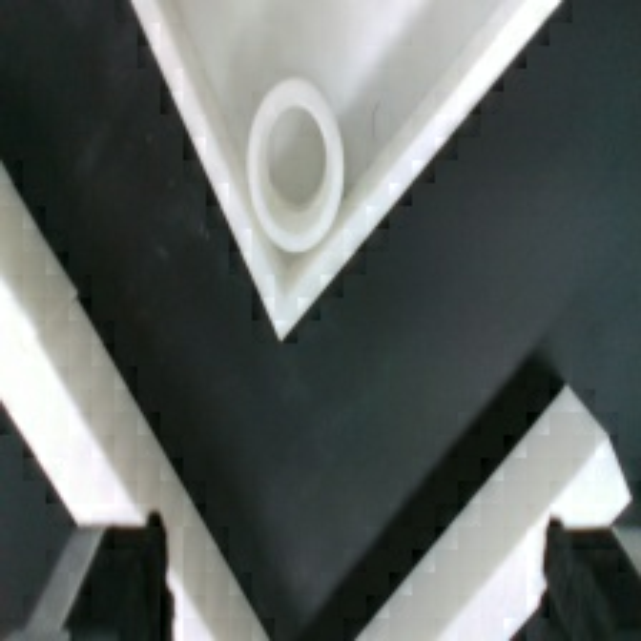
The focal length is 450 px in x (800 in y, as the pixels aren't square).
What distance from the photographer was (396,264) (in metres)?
0.190

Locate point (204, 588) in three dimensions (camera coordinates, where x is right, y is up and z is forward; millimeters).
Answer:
(-50, -63, 187)

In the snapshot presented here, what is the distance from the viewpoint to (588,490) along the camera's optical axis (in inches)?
7.15

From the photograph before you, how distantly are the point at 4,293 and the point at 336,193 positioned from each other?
0.121m

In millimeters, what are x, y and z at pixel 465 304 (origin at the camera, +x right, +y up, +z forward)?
(60, 3, 194)

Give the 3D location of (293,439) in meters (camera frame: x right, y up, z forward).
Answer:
(-0.014, -0.031, 0.200)

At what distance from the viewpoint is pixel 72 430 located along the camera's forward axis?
0.171 metres

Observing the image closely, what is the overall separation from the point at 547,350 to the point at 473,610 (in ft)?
0.234

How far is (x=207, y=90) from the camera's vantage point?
0.166 metres

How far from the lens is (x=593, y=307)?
19.7cm

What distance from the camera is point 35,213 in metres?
0.180

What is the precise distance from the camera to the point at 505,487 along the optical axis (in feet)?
0.650

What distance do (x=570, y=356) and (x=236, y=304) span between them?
0.147 meters

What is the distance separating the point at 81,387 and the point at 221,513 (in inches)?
2.59

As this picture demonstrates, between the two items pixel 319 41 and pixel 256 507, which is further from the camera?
pixel 256 507

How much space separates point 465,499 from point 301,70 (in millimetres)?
129

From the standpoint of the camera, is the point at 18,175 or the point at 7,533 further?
the point at 7,533

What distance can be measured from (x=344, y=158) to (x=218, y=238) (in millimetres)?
54

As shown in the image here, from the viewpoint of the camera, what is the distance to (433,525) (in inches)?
8.27

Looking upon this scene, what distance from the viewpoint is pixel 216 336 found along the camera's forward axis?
19.1cm
